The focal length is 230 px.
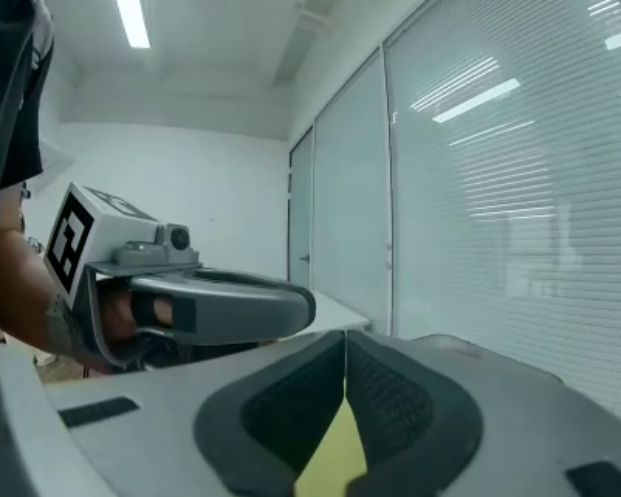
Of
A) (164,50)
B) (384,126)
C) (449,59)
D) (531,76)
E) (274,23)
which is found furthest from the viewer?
(164,50)

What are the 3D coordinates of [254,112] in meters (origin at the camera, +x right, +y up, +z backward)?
(-0.785, 1.773, -2.795)

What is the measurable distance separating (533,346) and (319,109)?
222.2 centimetres

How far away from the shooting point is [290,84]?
2.905 meters

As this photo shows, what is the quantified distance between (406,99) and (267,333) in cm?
120.2

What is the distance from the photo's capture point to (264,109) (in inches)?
111.38

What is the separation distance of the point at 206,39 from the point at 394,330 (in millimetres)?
3381

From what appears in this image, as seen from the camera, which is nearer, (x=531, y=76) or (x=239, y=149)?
(x=531, y=76)

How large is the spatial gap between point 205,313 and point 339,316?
4.267 feet

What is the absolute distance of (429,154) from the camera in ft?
2.750

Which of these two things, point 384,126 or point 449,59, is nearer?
point 449,59

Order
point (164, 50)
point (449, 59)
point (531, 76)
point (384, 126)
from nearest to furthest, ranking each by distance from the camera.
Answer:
point (531, 76)
point (449, 59)
point (384, 126)
point (164, 50)

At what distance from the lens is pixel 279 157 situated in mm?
2924

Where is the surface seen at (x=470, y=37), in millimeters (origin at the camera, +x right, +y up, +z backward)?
(591, 799, -554)

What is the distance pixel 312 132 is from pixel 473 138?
1.812 meters

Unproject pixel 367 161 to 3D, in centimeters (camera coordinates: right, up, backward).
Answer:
(32.7, 50.2, -127.0)

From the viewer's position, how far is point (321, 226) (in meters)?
1.926

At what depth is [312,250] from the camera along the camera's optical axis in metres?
2.117

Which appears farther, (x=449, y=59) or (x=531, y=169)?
(x=449, y=59)

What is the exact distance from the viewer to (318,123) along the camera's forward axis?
2.010 m

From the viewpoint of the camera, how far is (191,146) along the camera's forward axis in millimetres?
2576

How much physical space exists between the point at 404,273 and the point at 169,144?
291.9cm

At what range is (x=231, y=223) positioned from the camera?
279.2 centimetres
